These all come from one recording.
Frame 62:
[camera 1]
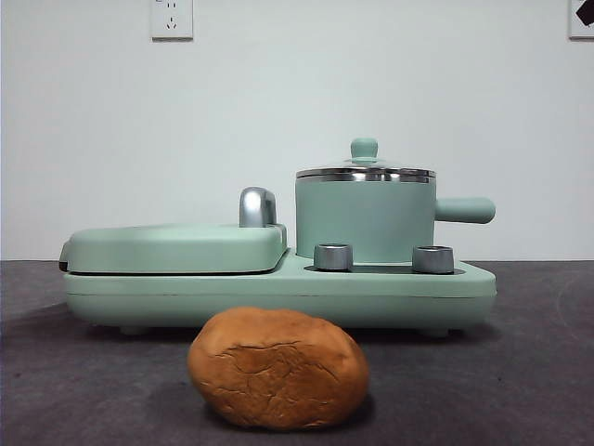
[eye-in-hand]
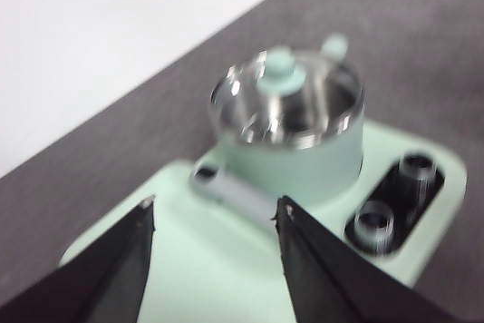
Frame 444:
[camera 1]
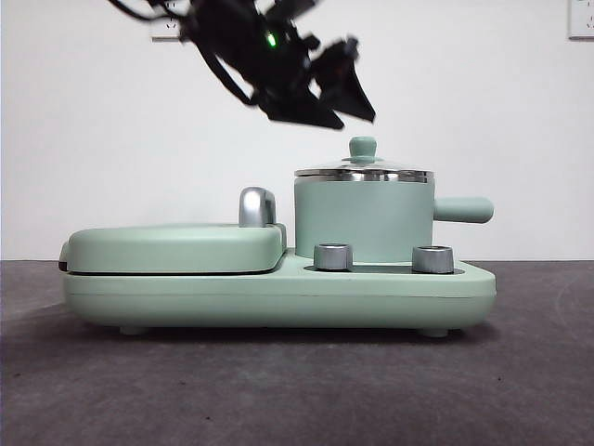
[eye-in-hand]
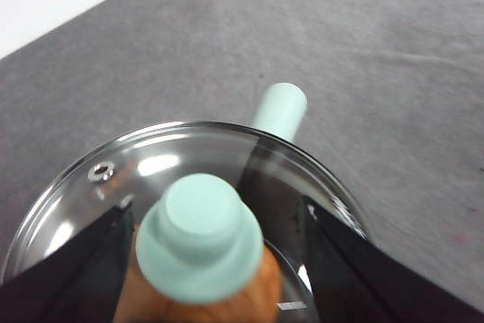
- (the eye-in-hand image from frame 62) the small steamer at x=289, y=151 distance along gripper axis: 23.0 centimetres
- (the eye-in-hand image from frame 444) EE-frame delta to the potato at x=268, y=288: 2.4 centimetres right / 7.2 centimetres down / 4.5 centimetres forward
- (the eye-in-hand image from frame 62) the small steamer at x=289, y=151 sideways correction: 6.6 centimetres right
